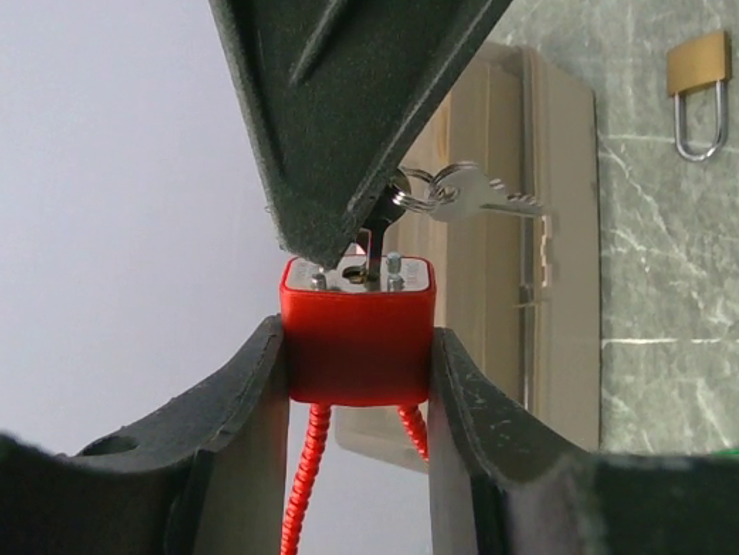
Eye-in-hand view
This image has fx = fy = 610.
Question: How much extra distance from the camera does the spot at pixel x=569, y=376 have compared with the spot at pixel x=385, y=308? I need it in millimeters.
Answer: Seen from the camera, the spot at pixel x=569, y=376 lies further off than the spot at pixel x=385, y=308 by about 460 mm.

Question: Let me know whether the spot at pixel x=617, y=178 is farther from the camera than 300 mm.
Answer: Yes.

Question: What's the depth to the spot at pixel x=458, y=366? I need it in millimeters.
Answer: From the viewpoint of this photo, the spot at pixel x=458, y=366 is 111 mm away.

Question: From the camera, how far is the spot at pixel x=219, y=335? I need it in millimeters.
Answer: The camera depth at the spot at pixel x=219, y=335 is 728 mm.

